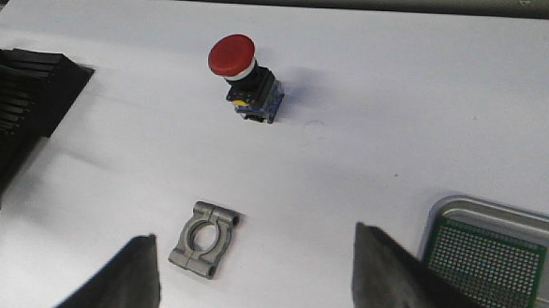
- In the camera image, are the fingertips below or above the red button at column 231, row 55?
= below
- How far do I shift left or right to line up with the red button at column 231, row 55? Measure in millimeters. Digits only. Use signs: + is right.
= -16
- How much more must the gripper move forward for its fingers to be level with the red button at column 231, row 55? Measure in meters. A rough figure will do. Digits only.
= 0.25
